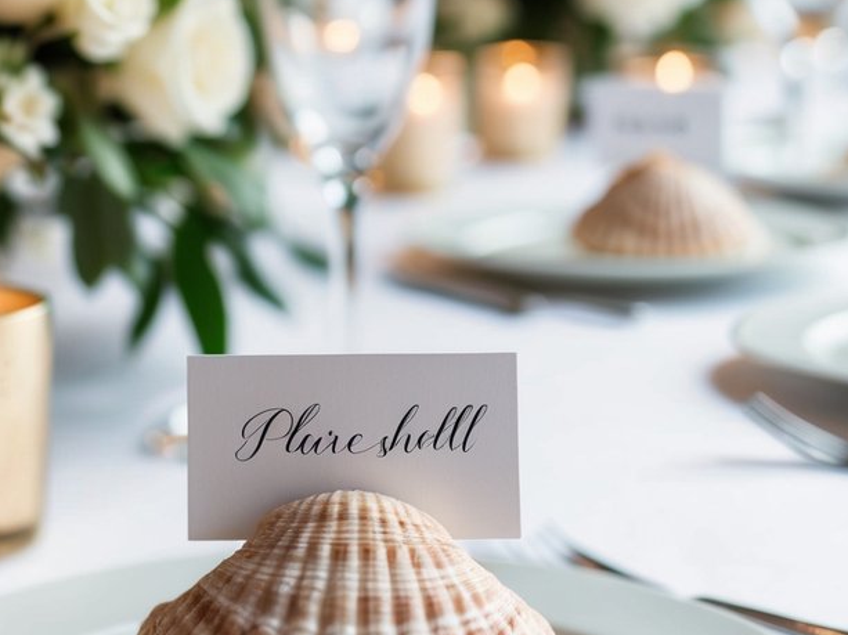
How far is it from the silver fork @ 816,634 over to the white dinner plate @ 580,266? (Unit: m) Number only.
0.442
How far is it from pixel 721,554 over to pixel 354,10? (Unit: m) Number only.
0.244
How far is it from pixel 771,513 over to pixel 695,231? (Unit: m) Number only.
0.333
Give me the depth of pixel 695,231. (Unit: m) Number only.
1.232
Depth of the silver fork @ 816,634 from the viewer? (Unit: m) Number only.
0.791
